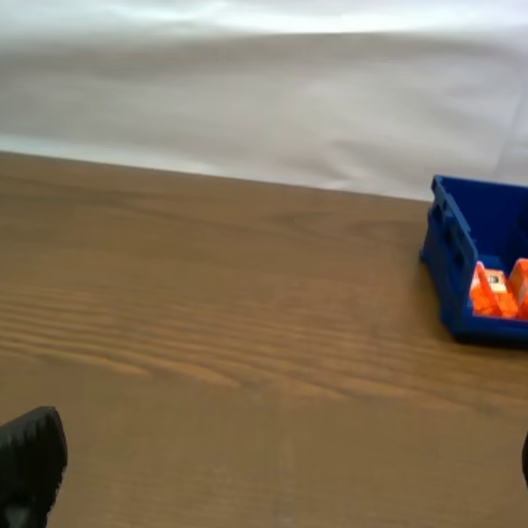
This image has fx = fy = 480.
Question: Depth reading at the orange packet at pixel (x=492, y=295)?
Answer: About 38.6 cm.

